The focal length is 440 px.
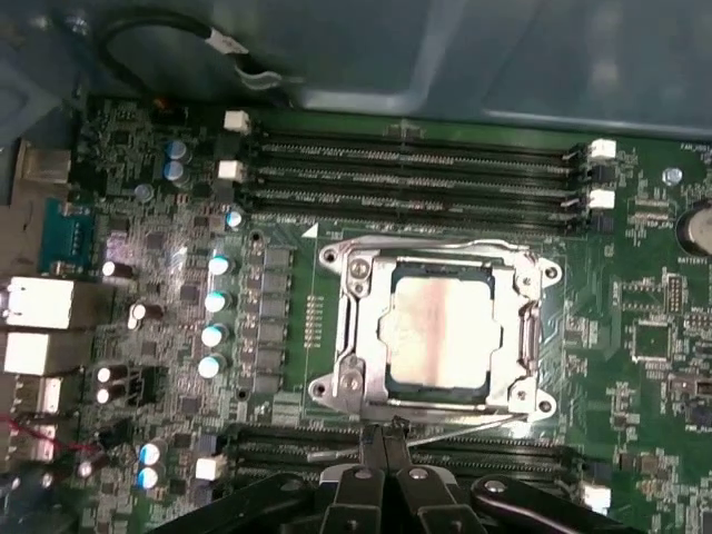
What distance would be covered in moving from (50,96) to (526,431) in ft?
0.699

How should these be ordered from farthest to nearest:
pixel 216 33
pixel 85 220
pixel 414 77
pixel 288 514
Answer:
pixel 85 220, pixel 414 77, pixel 216 33, pixel 288 514

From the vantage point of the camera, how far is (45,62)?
13.3 cm

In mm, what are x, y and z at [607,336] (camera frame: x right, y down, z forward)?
(108, 27, 187)

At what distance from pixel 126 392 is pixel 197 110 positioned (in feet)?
0.404

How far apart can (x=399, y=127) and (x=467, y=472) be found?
147 mm

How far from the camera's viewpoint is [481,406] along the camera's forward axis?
0.590ft

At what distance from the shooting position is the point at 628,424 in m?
0.185

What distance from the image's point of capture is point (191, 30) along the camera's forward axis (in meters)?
0.140

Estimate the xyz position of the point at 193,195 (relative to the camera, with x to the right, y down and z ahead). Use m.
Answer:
(-0.070, -0.034, 0.190)

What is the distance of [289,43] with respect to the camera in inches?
5.94

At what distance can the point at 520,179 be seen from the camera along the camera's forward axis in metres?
0.188

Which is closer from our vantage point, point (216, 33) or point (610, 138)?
point (216, 33)

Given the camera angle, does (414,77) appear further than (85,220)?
No

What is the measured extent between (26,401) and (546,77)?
0.229 meters

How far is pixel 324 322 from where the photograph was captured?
18.6 centimetres

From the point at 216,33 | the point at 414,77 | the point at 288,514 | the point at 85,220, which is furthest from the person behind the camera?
the point at 85,220

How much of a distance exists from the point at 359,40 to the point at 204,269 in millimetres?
109

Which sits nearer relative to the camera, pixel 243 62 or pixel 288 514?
pixel 288 514

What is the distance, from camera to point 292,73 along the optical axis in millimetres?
172

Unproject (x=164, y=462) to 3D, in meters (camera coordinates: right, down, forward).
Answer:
(-0.078, 0.078, 0.180)

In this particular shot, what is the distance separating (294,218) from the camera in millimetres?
189

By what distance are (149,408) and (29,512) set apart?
5.5 centimetres
